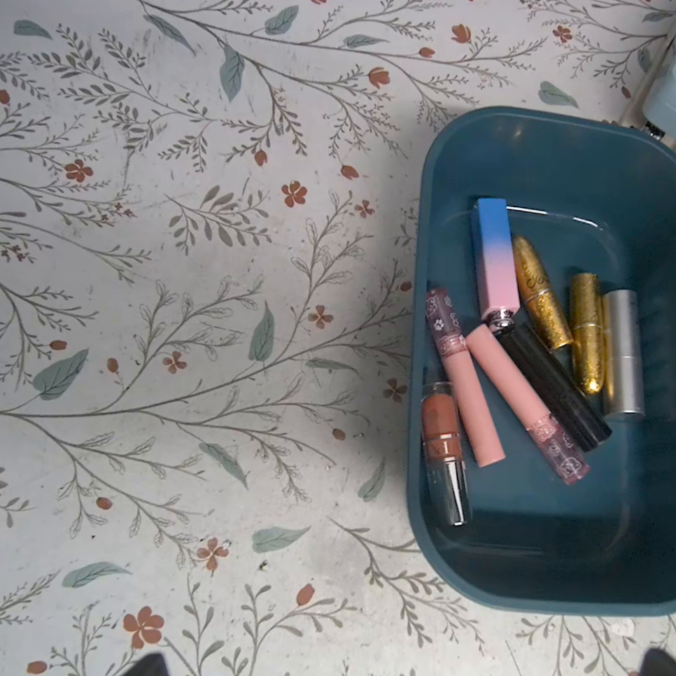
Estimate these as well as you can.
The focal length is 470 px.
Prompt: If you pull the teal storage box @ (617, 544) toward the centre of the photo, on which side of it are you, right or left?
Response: left

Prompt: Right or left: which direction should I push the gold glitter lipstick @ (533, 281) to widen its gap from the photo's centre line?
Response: right

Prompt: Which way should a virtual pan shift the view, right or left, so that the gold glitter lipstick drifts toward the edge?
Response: left

